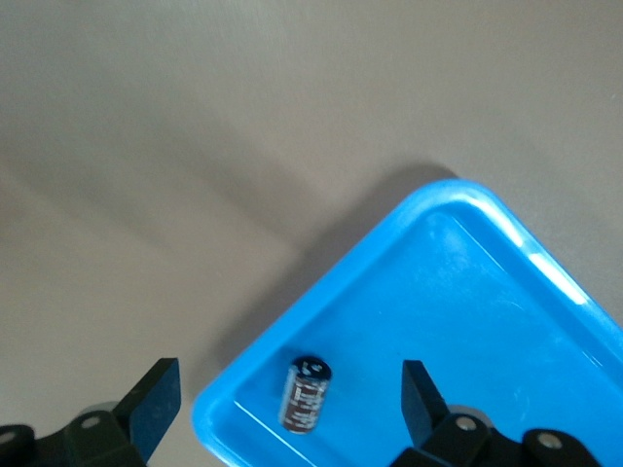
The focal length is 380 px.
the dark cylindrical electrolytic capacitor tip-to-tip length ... 5 centimetres.
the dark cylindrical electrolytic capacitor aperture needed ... 3 centimetres.
